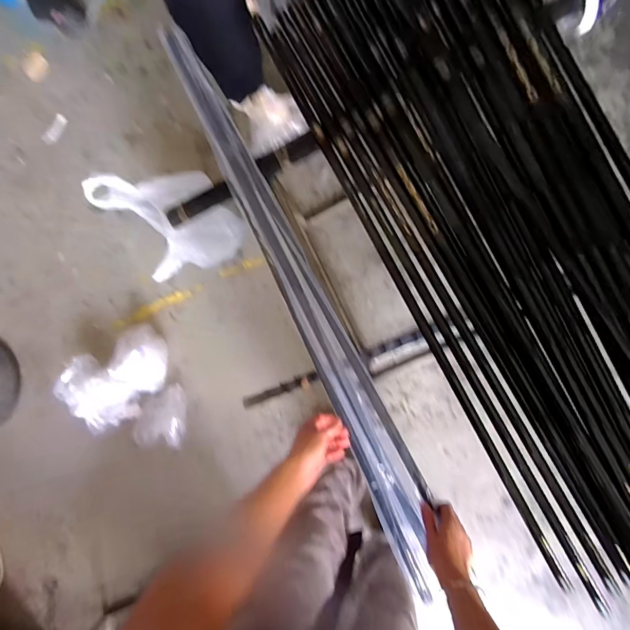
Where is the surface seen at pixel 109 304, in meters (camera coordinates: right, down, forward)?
(-0.804, -0.041, 1.383)

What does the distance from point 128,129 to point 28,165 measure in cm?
49.1

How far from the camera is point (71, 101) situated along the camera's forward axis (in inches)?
57.25

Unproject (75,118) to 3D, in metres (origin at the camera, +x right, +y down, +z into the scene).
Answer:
(-0.965, -0.789, 1.421)

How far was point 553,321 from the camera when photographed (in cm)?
59.7

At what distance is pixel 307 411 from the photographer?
3.936 feet

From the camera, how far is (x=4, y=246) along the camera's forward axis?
1475mm

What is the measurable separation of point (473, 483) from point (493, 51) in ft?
3.61

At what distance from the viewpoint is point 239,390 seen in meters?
1.25

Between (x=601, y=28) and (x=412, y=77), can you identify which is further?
(x=601, y=28)

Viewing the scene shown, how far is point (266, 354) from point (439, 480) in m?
0.69

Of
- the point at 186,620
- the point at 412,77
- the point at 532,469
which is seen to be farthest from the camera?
the point at 412,77

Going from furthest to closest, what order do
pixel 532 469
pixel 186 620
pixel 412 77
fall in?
pixel 412 77 > pixel 532 469 > pixel 186 620

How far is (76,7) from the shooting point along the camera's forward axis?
4.493ft

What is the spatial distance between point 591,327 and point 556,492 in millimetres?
280

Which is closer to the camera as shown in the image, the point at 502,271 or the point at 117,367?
the point at 502,271

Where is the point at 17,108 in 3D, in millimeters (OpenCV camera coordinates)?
(-1244, -863, 1478)

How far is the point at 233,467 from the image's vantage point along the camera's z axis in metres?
1.25

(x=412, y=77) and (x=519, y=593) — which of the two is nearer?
(x=412, y=77)

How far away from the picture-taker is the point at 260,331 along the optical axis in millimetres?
1227

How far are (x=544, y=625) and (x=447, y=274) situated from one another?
3.728 feet

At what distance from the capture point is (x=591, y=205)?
587 millimetres

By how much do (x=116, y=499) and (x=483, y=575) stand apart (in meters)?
1.28
